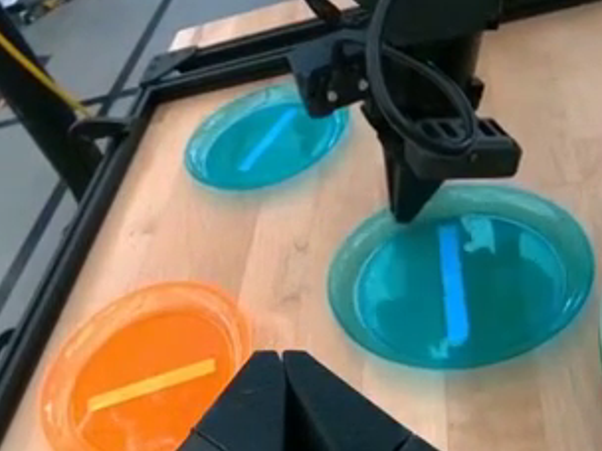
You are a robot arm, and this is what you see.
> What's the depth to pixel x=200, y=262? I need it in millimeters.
503
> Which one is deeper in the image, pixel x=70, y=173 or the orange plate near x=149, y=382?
pixel x=70, y=173
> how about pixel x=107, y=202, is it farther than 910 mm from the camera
no
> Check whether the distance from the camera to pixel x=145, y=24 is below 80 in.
no
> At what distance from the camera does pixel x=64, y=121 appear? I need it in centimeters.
156.9
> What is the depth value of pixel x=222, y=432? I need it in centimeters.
7.2
